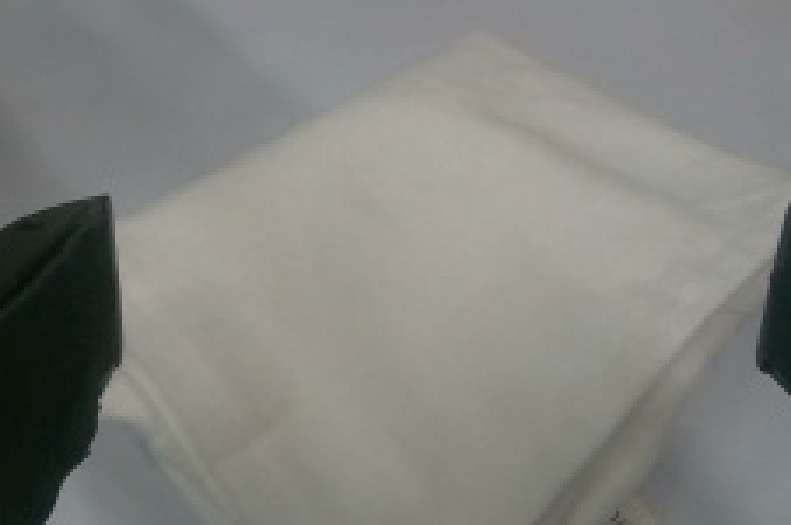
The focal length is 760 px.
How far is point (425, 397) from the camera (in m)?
0.173
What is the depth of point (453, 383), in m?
0.174
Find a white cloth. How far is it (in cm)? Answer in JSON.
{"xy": [439, 295], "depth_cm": 18.8}
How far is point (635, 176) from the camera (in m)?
0.212
